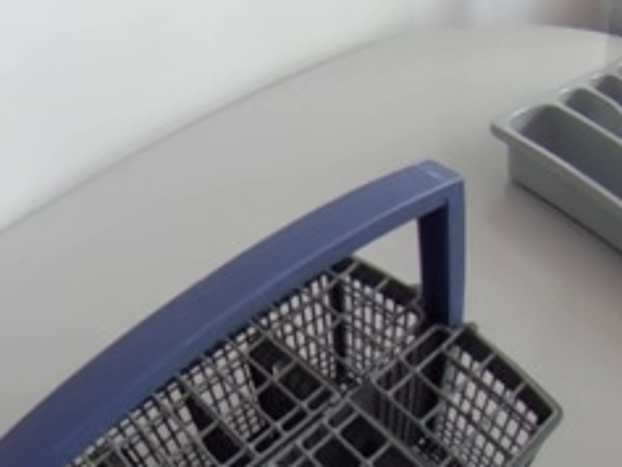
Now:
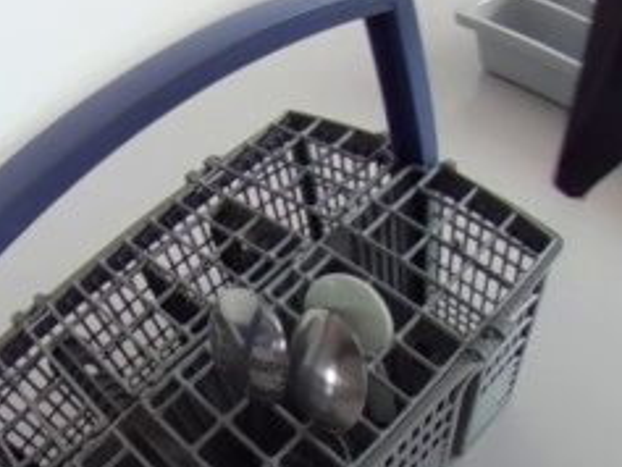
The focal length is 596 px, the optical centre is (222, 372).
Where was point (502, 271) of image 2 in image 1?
[502, 442]
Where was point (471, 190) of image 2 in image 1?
[488, 355]
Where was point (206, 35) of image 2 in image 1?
[278, 245]
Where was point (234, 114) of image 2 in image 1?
[268, 202]
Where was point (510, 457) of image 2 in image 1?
out of view
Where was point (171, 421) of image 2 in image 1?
out of view
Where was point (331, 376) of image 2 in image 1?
out of view
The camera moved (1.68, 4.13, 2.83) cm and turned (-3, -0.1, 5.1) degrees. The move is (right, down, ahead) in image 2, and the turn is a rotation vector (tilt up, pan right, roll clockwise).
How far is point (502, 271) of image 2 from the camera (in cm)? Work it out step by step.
Same point in image 1: (502, 442)
Lens distortion: too large to triangulate
Estimated depth ≈ 20.3 cm
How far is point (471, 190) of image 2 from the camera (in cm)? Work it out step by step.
Same point in image 1: (488, 355)
Lens distortion: too large to triangulate
Estimated depth ≈ 21.2 cm
